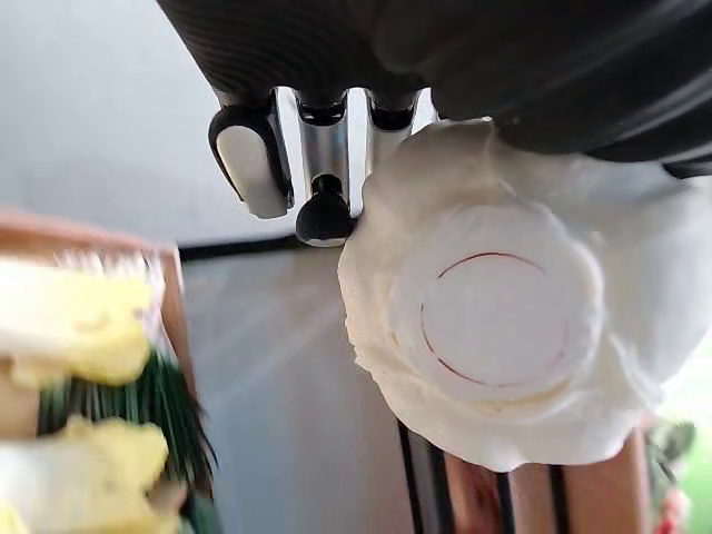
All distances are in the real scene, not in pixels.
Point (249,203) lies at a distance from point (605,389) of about 11 centimetres.
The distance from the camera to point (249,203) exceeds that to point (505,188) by 4 centimetres.
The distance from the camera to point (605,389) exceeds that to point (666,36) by 4 centimetres.
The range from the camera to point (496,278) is 8 centimetres.
